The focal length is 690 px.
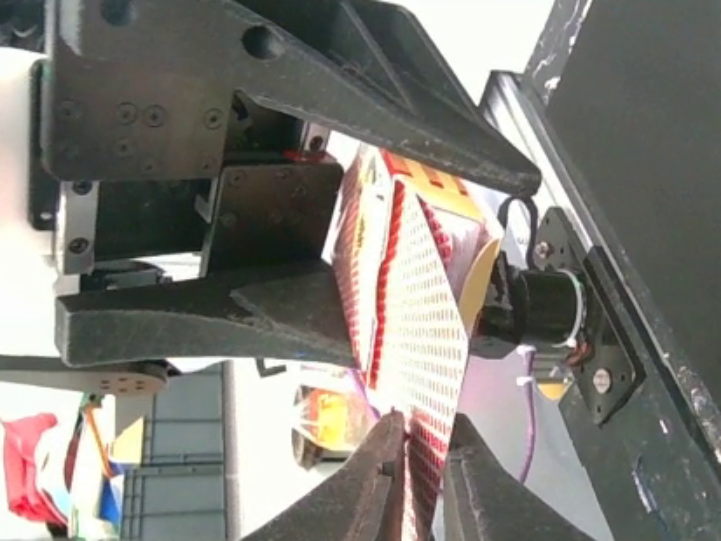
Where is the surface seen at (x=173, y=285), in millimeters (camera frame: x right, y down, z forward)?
(-59, 5, 228)

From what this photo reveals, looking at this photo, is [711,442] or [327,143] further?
[711,442]

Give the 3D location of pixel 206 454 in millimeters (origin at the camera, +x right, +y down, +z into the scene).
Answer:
(-562, 681, 2535)

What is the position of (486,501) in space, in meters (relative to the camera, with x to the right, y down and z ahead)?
(0.017, 0.031, 0.089)

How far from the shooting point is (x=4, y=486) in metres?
2.546

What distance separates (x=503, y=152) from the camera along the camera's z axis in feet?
0.620

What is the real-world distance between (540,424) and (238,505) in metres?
2.042

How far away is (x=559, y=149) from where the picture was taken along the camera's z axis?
2.026 ft

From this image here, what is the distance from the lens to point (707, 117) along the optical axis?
43.1cm

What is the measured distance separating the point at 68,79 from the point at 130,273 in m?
0.078

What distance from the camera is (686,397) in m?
0.431

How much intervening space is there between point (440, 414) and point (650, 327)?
0.396 meters

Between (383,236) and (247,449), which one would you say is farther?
(247,449)

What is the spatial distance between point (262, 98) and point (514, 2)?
58.7 cm

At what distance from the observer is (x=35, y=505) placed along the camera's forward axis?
245.4cm

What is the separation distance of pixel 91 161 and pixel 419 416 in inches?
4.57

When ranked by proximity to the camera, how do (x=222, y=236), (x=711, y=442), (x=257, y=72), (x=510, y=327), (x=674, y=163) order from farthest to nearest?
1. (x=510, y=327)
2. (x=674, y=163)
3. (x=711, y=442)
4. (x=222, y=236)
5. (x=257, y=72)

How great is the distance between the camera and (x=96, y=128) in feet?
0.633

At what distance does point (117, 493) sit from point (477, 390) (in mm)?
2022

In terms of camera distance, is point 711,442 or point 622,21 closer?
point 711,442

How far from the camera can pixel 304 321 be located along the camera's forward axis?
0.734ft

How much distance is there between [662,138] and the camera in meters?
0.475

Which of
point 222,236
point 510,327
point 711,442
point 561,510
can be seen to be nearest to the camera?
point 222,236
